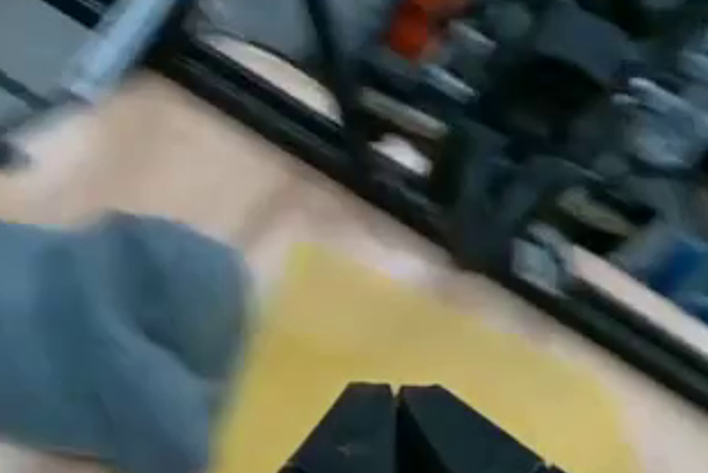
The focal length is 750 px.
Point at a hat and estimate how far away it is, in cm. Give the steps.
Position in the image: (51, 334)
Edges: (12, 439), (91, 225)
Size in the image = sqrt((91 - 12)**2 + (439 - 225)**2) = 228 px
Real size ~ 11.3 cm
Depth = focal length * real size / size in the image = 750 * 11.3 / 228 = 37.2 cm
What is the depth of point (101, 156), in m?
0.529
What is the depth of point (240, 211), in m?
0.559
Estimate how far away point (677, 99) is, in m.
1.770
